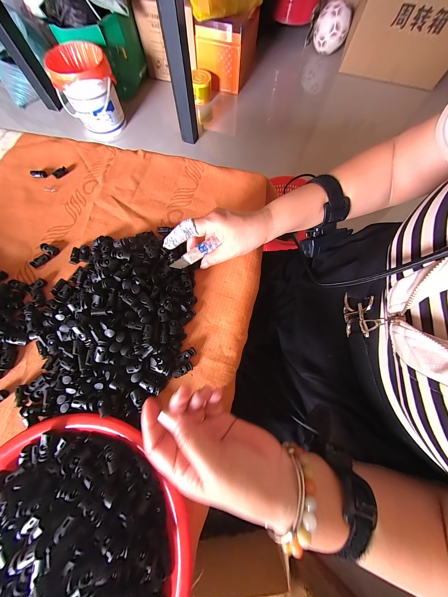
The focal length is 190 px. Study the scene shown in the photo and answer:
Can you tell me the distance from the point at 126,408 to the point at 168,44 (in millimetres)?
1241

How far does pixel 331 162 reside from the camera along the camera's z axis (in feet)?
5.567

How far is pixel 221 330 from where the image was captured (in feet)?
0.917

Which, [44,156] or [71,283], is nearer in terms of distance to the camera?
[71,283]

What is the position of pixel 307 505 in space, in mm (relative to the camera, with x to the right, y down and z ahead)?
(66, 164, 154)

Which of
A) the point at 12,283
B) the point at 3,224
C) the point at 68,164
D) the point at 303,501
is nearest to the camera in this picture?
the point at 303,501

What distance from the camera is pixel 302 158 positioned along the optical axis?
5.611ft

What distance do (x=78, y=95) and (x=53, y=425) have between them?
1392 mm

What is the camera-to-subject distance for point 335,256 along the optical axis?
30.7 cm

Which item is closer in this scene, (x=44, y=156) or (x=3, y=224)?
(x=3, y=224)

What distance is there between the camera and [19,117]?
4.462ft

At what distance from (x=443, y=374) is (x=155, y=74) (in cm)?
188.2

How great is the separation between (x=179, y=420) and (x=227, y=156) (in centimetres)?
188.3

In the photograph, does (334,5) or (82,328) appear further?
(334,5)

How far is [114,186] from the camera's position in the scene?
0.361 m

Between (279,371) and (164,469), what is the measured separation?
0.786 ft

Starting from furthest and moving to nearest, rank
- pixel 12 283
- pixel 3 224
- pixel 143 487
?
pixel 3 224
pixel 12 283
pixel 143 487

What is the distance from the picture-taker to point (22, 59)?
0.924m

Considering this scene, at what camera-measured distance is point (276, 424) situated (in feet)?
0.930

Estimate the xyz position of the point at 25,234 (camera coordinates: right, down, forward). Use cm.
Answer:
(-34.2, -11.0, 33.4)

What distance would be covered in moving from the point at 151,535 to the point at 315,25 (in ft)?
8.379

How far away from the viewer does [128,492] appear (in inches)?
7.68

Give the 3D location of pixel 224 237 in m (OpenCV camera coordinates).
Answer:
(0.001, -0.082, 0.263)
